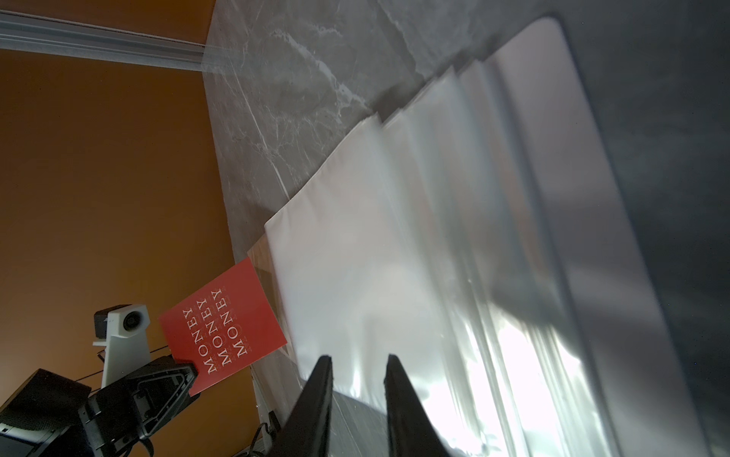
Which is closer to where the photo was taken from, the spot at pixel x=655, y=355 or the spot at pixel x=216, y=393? The spot at pixel x=655, y=355 is nearer the lens.
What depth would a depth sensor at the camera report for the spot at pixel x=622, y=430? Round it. 8 cm or so.
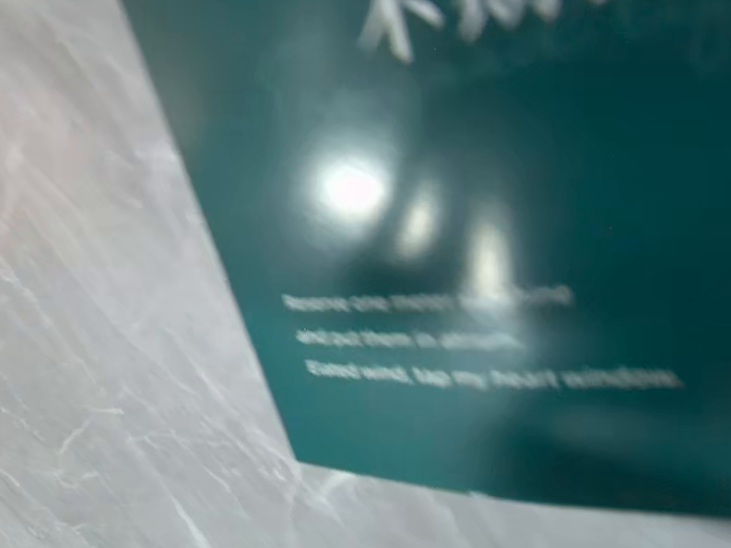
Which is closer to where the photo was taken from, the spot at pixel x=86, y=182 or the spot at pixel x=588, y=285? The spot at pixel x=588, y=285 is nearer the lens.
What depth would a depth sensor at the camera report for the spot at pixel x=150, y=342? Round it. 14 cm or so.
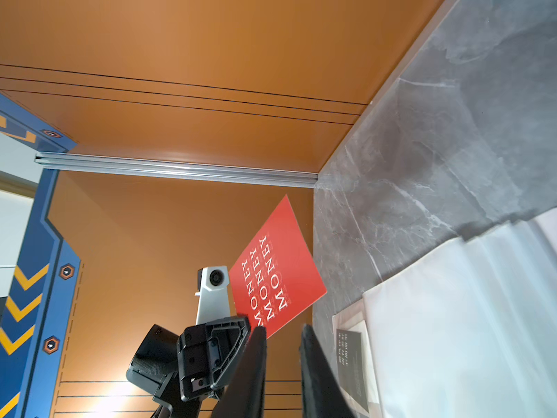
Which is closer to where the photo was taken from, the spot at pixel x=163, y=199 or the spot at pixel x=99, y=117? The spot at pixel x=99, y=117 is nearer the lens.
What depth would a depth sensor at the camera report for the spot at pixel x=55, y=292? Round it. 74 cm or so.
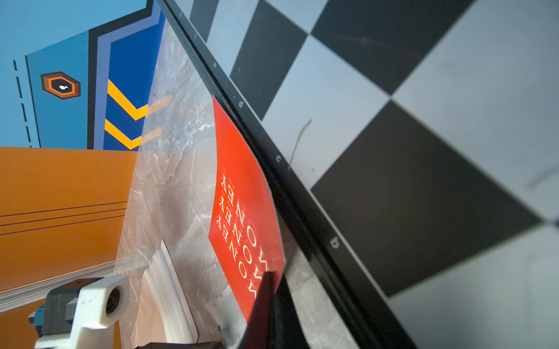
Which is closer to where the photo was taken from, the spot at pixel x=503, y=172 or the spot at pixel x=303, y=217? The spot at pixel x=503, y=172 is nearer the lens.
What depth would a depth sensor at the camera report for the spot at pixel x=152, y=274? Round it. 33 cm or so.
